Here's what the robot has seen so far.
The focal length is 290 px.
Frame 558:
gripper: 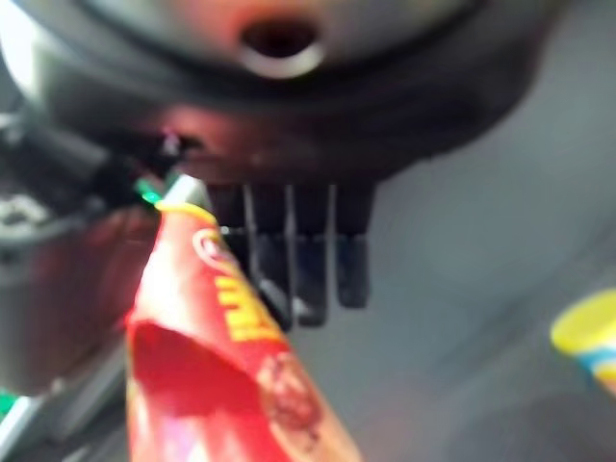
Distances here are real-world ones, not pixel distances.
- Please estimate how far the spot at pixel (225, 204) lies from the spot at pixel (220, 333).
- About 4.8 centimetres
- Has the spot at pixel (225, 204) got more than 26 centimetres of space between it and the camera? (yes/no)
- No
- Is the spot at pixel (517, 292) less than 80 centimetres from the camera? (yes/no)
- Yes
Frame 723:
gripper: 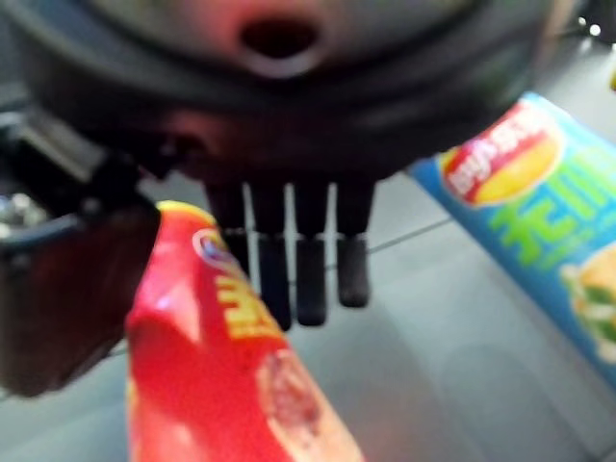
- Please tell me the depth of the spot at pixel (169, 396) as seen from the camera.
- About 6.6 centimetres
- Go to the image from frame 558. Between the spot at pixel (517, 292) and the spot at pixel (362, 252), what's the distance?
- About 31.1 centimetres
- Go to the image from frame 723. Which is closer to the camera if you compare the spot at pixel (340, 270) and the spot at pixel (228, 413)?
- The spot at pixel (228, 413)
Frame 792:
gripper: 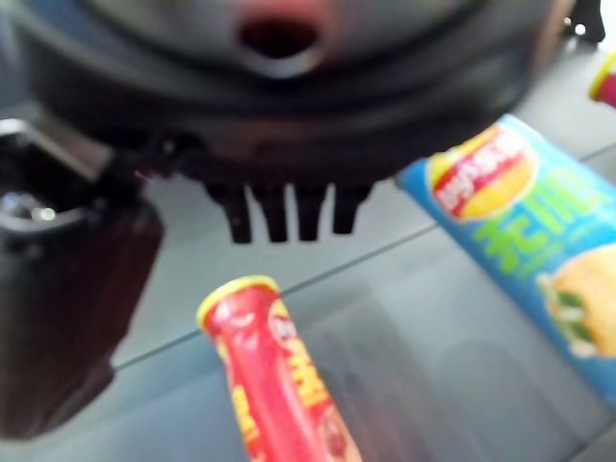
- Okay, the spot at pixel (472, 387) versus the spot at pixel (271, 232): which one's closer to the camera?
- The spot at pixel (271, 232)
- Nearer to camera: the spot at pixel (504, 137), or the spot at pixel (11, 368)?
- The spot at pixel (11, 368)
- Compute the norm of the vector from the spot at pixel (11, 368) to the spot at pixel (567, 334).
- About 21.3 centimetres
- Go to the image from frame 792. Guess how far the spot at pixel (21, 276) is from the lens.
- About 8.3 centimetres
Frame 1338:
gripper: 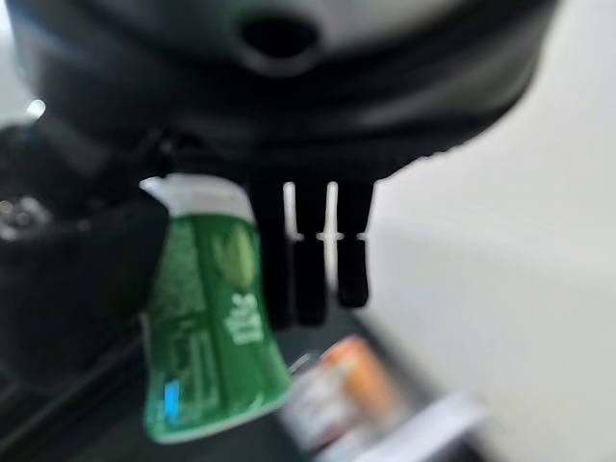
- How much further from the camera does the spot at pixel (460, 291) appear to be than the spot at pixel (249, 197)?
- About 42.6 centimetres
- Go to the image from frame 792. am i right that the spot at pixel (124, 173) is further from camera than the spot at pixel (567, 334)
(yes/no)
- No
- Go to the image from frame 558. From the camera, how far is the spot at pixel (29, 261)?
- About 5.2 centimetres
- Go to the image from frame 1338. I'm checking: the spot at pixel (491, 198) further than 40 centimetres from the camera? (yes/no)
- Yes
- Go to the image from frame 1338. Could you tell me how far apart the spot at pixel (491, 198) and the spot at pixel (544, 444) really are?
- About 37.2 centimetres
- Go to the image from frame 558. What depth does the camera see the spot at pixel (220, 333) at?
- About 7.8 centimetres
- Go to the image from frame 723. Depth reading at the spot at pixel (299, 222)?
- About 11.8 centimetres
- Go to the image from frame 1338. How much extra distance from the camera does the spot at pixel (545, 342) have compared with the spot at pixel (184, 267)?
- About 35.8 centimetres
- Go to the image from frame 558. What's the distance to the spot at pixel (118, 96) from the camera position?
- About 4.9 centimetres
